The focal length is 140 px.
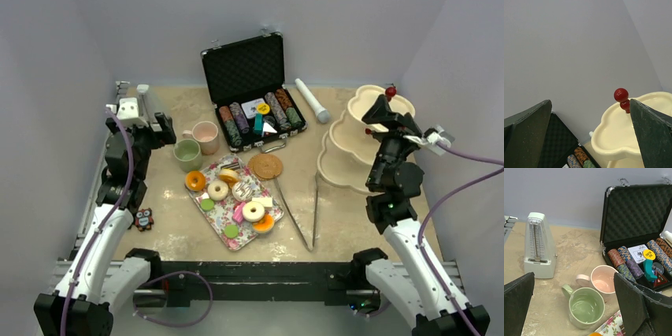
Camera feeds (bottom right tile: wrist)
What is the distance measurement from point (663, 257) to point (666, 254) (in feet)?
0.114

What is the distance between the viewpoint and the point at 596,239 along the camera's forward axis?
59.0cm

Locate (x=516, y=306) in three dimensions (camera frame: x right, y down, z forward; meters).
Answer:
(-0.056, 0.042, 0.102)

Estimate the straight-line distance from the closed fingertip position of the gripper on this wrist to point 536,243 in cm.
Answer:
24.6

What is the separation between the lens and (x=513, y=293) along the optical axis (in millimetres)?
98

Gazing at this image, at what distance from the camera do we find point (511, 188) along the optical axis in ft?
1.682

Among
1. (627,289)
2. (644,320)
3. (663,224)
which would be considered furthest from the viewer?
(663,224)

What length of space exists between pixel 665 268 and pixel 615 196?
0.322 m

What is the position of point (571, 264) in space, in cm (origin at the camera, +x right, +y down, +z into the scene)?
(-6.0, 4.5, 49.0)

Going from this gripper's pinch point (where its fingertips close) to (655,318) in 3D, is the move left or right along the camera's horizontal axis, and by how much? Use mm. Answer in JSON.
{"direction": "right", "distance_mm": 49}

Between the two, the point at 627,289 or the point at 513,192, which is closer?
the point at 627,289

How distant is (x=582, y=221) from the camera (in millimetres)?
631

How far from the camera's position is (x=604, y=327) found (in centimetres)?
37.8

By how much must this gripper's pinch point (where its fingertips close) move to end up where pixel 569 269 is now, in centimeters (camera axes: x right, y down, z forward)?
(-5.0, 3.7, 32.7)

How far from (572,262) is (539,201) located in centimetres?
29.3

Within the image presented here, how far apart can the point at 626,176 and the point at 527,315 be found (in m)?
0.552

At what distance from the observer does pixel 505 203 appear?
557mm

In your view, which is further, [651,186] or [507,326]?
[651,186]

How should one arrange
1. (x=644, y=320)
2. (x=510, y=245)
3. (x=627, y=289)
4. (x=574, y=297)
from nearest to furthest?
(x=644, y=320), (x=627, y=289), (x=574, y=297), (x=510, y=245)

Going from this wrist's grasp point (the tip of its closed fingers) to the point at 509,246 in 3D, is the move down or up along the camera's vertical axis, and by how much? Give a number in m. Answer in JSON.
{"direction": "up", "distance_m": 0.045}

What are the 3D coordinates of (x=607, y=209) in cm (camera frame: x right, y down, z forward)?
(6.3, -13.7, 44.1)

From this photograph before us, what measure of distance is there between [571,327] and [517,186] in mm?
528

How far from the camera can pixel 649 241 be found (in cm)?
56.9

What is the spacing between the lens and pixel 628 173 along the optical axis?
1.582 ft

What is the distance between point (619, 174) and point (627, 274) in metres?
0.347

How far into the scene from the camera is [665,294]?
1.564 feet

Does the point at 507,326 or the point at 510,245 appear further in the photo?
the point at 510,245
